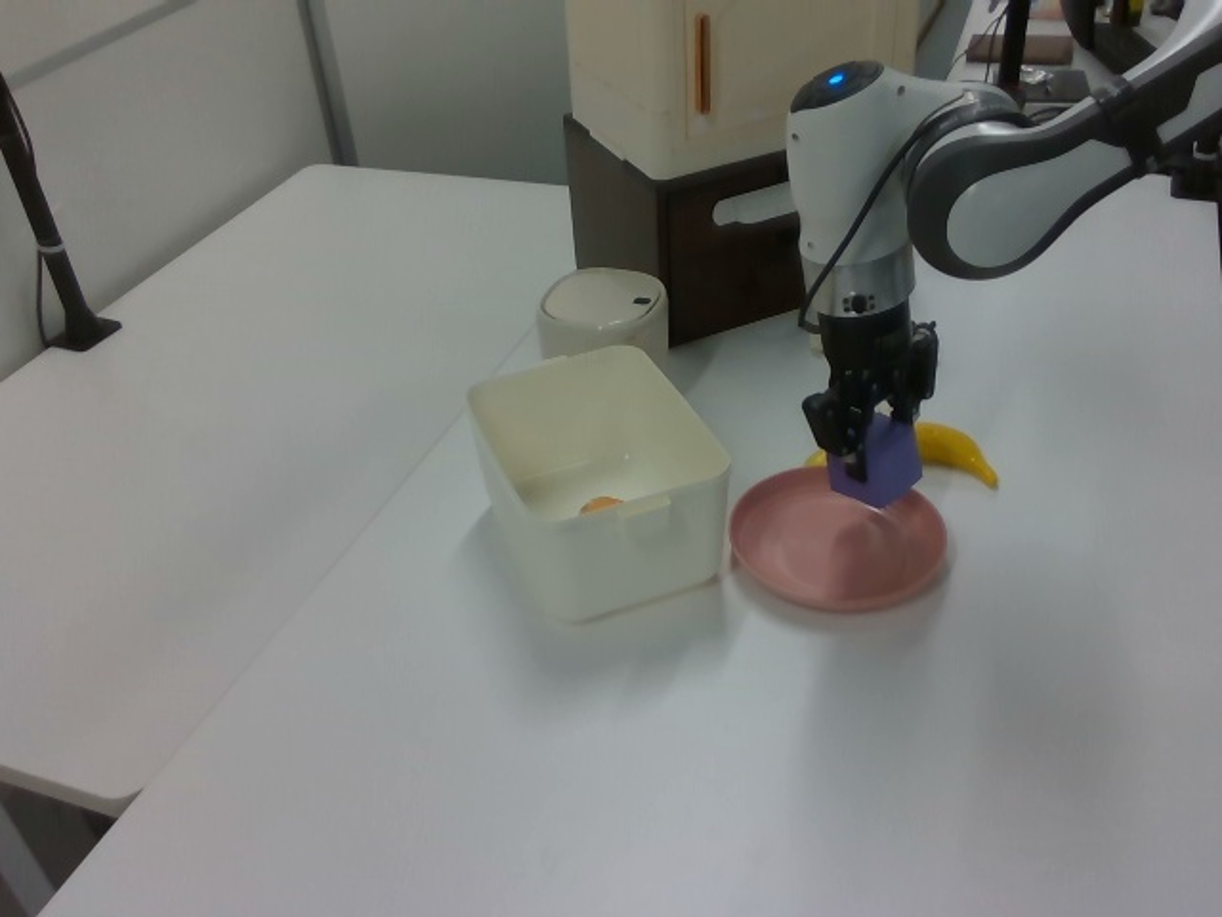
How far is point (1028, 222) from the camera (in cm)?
77.0
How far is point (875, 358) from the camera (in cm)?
94.6
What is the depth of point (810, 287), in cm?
93.4
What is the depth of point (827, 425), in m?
0.974
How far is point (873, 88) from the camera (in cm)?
82.6
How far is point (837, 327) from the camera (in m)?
0.942
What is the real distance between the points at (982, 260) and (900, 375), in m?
0.212
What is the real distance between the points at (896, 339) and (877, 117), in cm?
18.8
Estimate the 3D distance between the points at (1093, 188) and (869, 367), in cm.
23.7
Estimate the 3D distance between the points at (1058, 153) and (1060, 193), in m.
0.026
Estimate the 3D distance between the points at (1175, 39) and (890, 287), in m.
0.255
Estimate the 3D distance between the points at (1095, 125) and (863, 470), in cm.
37.0
